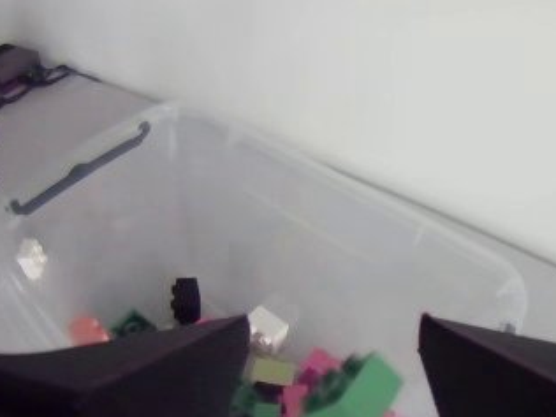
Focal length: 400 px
### What distance separates the spot at pixel <92, 160> from the camera?
26.2 cm

### farther from camera: the spot at pixel <460, 256> or the spot at pixel <393, 173>?
The spot at pixel <393, 173>

### What's the range from the camera to the spot at pixel <227, 278>?
35.4 cm

### What's the 3D distance the spot at pixel <393, 173> to the spot at pixel <470, 259>?
31.9 cm

